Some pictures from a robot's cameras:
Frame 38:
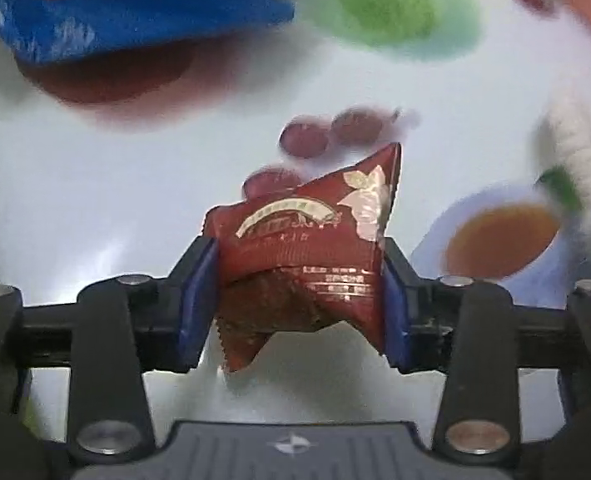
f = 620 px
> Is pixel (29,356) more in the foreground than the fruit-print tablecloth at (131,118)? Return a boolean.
True
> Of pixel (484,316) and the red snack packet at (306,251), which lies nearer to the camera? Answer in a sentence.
For pixel (484,316) versus the red snack packet at (306,251), closer to the camera is pixel (484,316).
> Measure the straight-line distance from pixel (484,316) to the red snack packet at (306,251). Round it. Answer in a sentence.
A straight line from pixel (484,316) to the red snack packet at (306,251) would be 5 cm long.
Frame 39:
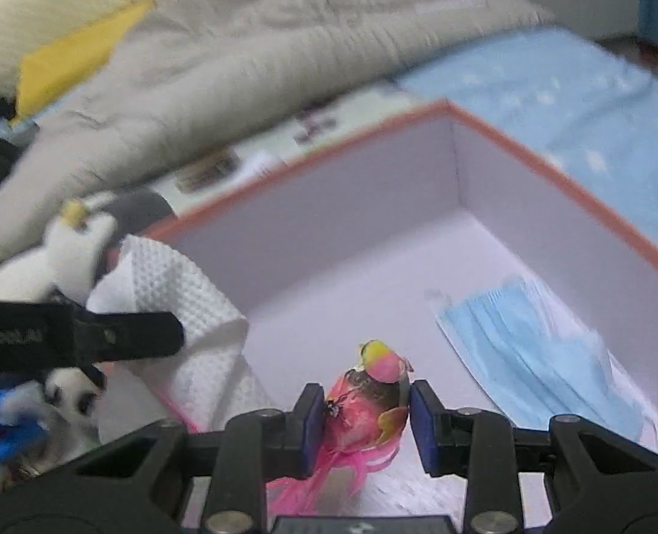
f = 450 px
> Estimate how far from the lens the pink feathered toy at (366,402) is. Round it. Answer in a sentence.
The distance from the camera to the pink feathered toy at (366,402) is 13 cm.
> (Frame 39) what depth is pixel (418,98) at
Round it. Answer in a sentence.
The estimated depth of pixel (418,98) from the camera is 60 cm.
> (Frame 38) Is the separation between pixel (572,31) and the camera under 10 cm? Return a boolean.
False
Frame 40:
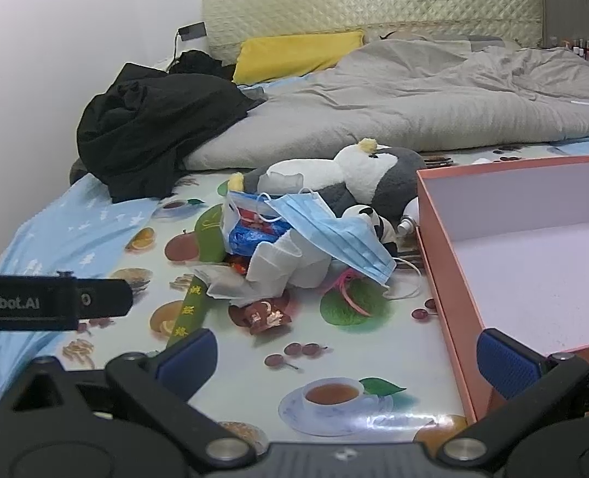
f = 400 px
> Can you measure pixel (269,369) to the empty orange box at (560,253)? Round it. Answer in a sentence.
The Euclidean distance from pixel (269,369) to the empty orange box at (560,253) measures 42 cm.
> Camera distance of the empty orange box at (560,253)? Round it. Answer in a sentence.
The camera depth at the empty orange box at (560,253) is 48 cm.
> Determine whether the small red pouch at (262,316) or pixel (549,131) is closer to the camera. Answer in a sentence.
Measured from the camera, the closer of the small red pouch at (262,316) and pixel (549,131) is the small red pouch at (262,316).
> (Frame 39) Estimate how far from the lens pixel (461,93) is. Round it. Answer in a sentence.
Looking through the camera, pixel (461,93) is about 58 cm away.
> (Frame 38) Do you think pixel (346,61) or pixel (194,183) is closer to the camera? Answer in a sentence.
Between pixel (346,61) and pixel (194,183), the lens is nearest to pixel (194,183).
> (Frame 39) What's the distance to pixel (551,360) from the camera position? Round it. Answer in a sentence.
The photo places pixel (551,360) at a depth of 26 cm.
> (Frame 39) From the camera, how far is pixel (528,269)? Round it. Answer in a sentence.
Along the camera's viewing axis, pixel (528,269) is 35 cm out.
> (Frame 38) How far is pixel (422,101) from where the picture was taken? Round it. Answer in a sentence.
The range from the camera to pixel (422,101) is 25 cm.
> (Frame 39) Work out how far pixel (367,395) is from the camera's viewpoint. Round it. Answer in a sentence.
Measured from the camera, pixel (367,395) is 13 cm away.
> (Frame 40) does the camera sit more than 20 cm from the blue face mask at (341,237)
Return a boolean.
True
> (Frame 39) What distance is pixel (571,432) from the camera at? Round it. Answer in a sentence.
The distance between the lens and pixel (571,432) is 8 cm.
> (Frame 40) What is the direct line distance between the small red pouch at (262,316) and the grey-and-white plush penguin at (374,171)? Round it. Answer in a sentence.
The estimated distance from the grey-and-white plush penguin at (374,171) to the small red pouch at (262,316) is 27 cm.
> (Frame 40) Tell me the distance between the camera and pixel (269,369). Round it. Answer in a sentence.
The camera sees pixel (269,369) at a depth of 43 cm.
